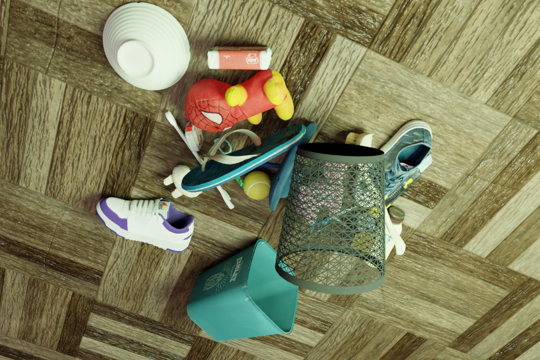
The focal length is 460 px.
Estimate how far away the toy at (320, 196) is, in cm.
102.4
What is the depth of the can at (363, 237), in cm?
110.1
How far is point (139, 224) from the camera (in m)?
1.082
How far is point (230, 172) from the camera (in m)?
0.909
